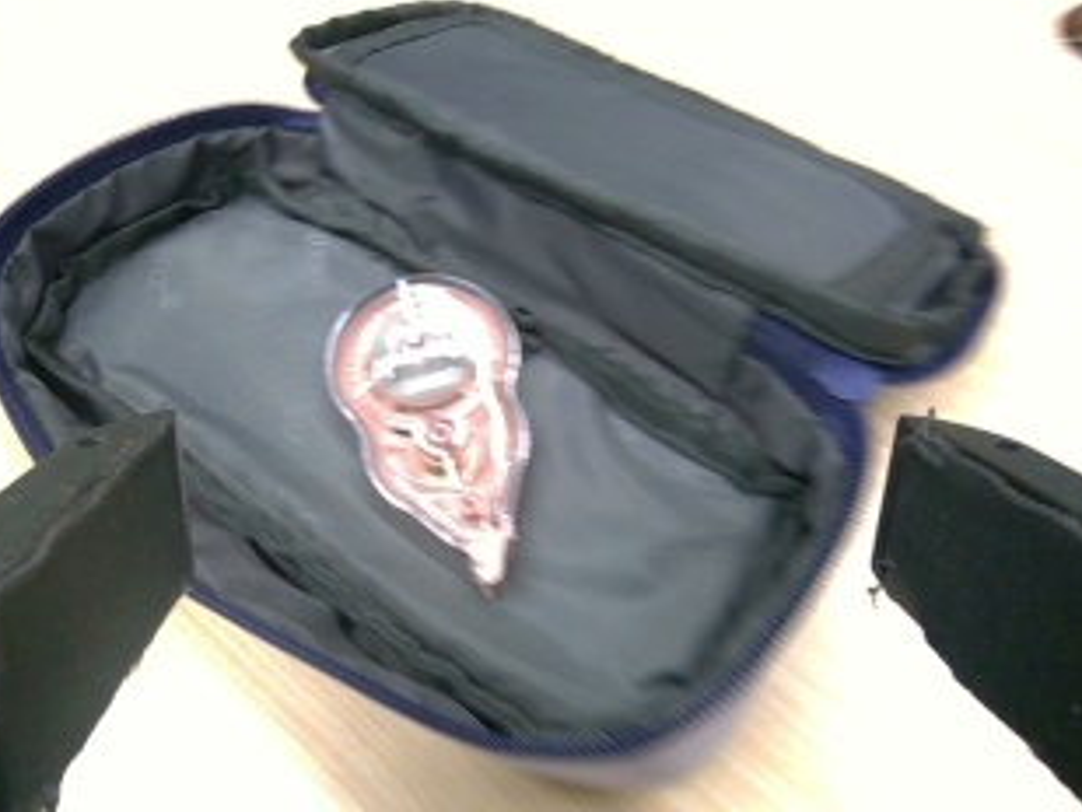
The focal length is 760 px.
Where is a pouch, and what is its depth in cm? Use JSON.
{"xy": [726, 278], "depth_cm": 18.1}
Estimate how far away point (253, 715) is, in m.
0.180
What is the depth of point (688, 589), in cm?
18.8
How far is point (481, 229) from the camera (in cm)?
22.4
